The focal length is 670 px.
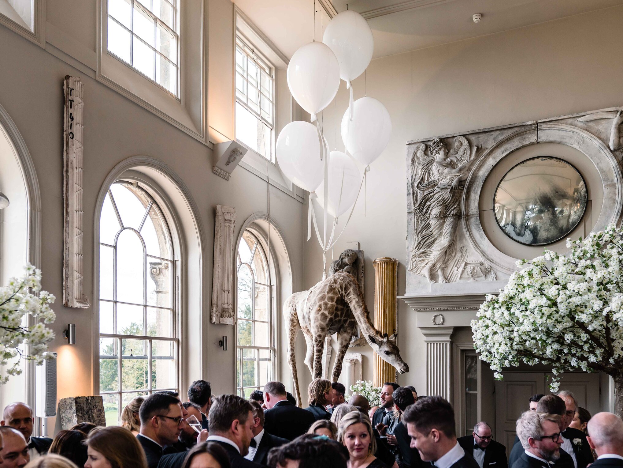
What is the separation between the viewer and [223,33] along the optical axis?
10144mm

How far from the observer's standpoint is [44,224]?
6426 mm

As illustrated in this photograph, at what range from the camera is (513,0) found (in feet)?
34.1

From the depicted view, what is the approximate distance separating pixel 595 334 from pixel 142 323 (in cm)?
549

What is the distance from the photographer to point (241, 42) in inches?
442

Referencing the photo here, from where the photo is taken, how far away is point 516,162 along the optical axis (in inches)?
425

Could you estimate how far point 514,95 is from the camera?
11022 millimetres

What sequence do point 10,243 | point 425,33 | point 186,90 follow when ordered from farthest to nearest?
point 425,33, point 186,90, point 10,243

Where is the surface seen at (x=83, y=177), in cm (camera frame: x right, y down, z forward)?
(-235, -58, 698)

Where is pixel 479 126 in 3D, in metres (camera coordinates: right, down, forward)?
(2.82, -1.81, 11.20)

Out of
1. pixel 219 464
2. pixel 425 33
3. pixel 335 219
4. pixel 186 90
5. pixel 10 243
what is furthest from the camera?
pixel 425 33

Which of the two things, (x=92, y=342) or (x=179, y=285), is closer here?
(x=92, y=342)

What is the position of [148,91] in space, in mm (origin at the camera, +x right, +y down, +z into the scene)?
(-2033, -1773, 8423)

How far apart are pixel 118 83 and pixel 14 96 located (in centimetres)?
157

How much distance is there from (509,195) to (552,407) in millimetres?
6803

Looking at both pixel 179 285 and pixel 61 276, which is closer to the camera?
pixel 61 276

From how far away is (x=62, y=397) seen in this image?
6555 mm

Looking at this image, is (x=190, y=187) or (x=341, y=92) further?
(x=341, y=92)

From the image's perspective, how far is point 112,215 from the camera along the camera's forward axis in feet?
26.2

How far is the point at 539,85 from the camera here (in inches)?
427

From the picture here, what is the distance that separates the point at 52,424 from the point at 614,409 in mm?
7719

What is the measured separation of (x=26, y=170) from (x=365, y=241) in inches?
262

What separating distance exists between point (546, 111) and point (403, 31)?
2.75m
